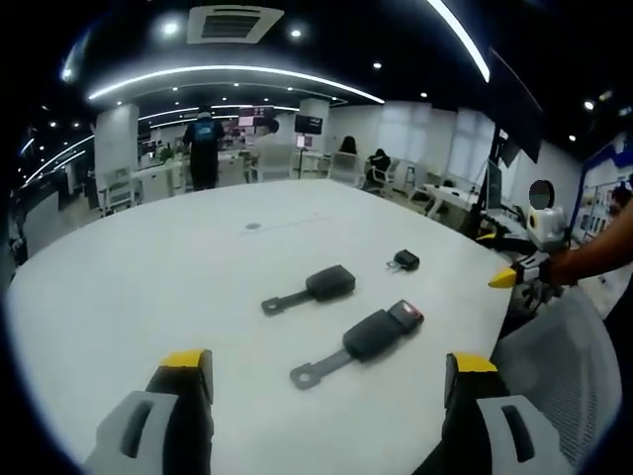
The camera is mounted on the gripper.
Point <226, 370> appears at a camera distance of 202 mm.
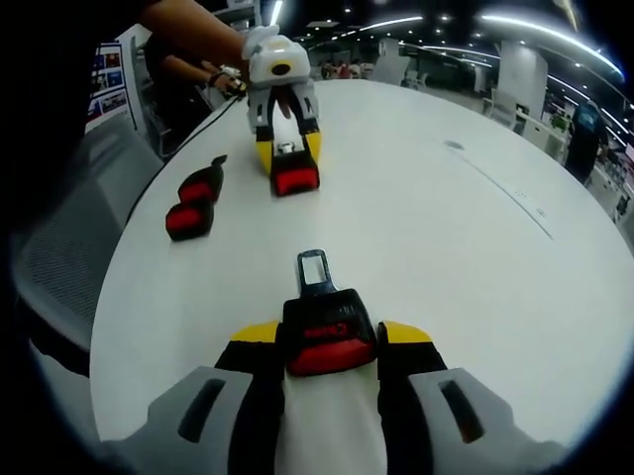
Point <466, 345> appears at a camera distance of 105 mm.
